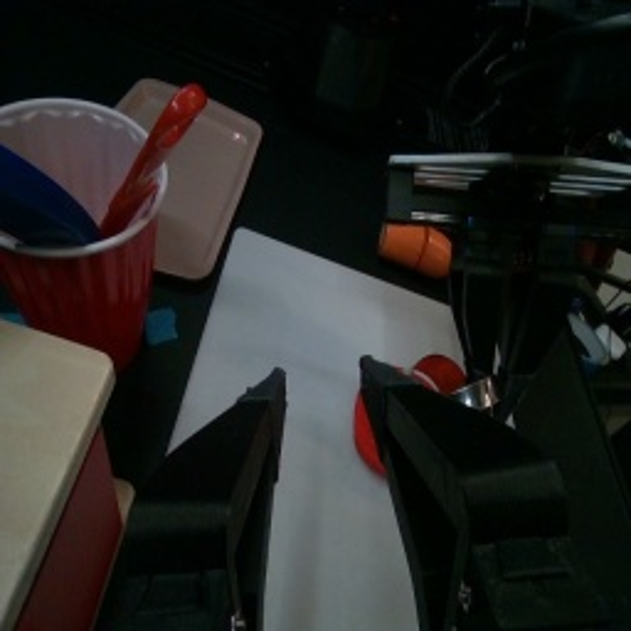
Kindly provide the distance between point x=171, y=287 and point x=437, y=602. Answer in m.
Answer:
about 0.280 m
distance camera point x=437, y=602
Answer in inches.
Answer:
about 3.8 in
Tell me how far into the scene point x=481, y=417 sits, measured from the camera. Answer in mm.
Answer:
about 92 mm
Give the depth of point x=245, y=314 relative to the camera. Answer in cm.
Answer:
about 32.5 cm
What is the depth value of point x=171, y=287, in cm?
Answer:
about 32.2 cm
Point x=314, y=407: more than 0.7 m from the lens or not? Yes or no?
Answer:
no
